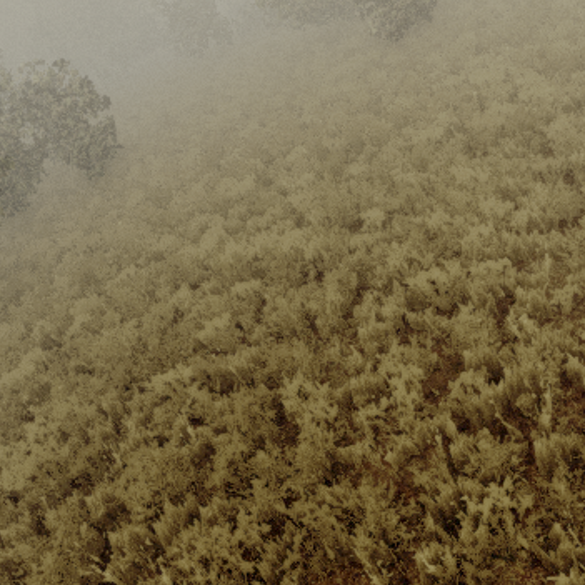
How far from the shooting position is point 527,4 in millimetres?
13288

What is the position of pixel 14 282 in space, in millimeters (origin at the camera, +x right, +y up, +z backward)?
(-6217, 280, -11728)

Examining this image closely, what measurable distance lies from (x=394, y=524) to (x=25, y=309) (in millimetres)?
8828

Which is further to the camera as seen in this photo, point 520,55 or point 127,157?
point 127,157

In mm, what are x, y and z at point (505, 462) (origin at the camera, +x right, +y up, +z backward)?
(1738, -1335, -4815)

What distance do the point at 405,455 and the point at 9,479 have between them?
4.74m

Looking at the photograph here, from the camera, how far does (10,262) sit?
1369 centimetres

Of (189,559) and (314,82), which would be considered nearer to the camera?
(189,559)

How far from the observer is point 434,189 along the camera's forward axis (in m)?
8.74

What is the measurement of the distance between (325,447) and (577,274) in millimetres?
3278

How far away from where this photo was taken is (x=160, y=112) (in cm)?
2320

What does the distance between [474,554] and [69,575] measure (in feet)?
11.5

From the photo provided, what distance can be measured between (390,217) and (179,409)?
4.35 metres

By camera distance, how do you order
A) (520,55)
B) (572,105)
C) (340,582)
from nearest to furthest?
(340,582) → (572,105) → (520,55)

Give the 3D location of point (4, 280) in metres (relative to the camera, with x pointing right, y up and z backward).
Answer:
(-7.00, 0.34, -12.73)

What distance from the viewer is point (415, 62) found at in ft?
43.8

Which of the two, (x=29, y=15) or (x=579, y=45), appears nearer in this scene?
(x=579, y=45)

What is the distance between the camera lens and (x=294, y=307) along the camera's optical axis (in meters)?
7.27

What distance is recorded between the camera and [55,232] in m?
15.3

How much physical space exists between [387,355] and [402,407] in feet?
2.18

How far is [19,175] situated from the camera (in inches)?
626

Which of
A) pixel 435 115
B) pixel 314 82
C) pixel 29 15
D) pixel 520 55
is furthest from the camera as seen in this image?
pixel 29 15

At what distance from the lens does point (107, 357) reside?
8.03m
